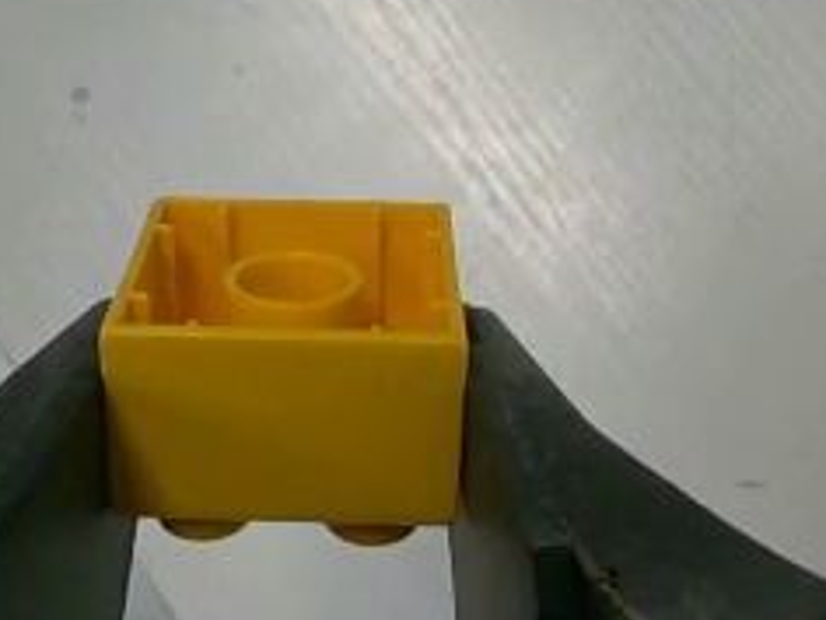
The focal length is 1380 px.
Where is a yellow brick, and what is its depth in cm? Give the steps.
Position in the image: (285, 334)
Opposite edges: (102, 367), (463, 374)
Apparent size = sqrt((463 - 102)**2 + (374 - 367)**2) = 361 px
Actual size ~ 3.2 cm
Depth = focal length * actual size / apparent size = 1380 * 3.2 / 361 = 12.2 cm
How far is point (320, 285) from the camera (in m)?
0.141
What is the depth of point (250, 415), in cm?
12.1
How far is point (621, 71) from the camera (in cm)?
28.3
